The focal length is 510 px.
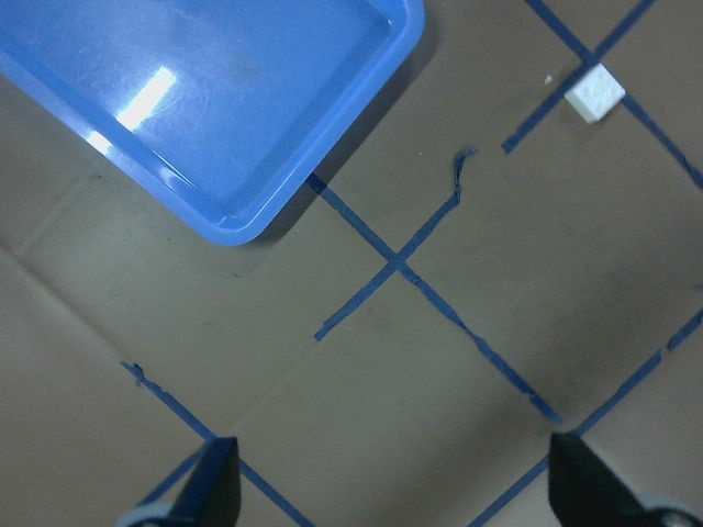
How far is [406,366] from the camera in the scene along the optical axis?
1.543 feet

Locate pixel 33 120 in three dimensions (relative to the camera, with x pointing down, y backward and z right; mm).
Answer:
(-121, -438, -282)

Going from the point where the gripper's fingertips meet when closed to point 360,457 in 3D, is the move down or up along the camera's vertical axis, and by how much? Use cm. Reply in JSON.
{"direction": "down", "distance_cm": 12.7}

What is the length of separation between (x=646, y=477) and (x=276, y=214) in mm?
430

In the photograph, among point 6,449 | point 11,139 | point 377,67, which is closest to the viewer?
point 377,67

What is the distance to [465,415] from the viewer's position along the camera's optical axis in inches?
18.78

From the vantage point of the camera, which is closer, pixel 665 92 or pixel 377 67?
pixel 377 67

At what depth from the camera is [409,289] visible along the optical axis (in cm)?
46.1

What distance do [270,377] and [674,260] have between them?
1.261 ft

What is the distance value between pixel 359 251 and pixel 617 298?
0.787 feet

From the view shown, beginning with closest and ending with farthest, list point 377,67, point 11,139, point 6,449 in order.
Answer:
point 377,67, point 11,139, point 6,449

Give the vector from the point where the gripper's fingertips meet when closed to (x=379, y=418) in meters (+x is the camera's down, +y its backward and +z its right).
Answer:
(0.089, -0.317, 0.009)

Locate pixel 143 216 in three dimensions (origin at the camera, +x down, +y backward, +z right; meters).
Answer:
(-0.038, -0.450, -0.191)

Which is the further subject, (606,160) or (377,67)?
(606,160)

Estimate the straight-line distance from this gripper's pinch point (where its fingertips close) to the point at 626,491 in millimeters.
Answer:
68

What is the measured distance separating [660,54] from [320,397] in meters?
0.429

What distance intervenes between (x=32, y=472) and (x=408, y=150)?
46.4 cm

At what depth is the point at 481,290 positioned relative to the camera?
18.18 inches

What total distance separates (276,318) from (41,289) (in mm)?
214

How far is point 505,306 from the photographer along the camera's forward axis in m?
0.464

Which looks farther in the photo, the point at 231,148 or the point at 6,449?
the point at 6,449

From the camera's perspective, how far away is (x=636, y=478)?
1.596 ft

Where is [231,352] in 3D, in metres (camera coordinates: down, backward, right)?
(0.086, -0.467, -0.117)

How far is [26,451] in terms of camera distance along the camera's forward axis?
477mm

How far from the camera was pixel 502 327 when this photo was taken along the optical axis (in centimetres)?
46.6

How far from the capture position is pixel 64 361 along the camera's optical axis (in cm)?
46.6

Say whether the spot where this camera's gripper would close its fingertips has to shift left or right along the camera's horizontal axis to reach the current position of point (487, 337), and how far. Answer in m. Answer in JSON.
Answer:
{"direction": "right", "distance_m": 0.108}
